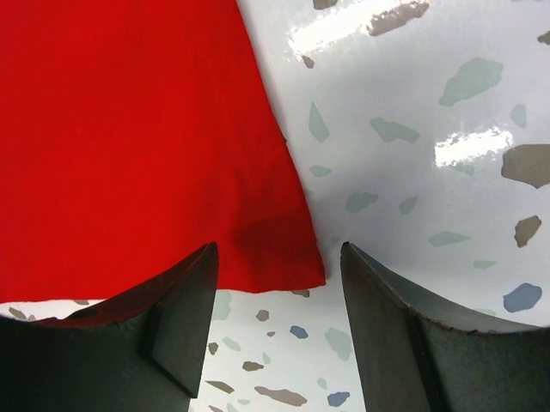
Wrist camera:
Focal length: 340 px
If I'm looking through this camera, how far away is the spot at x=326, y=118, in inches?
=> roughly 5in
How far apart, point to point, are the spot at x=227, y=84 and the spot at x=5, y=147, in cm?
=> roughly 13cm
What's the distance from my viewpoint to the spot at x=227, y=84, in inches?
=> roughly 5in
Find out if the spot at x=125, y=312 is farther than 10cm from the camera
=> no
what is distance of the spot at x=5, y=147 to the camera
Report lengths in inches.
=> roughly 7in
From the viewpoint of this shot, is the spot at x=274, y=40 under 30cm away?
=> yes
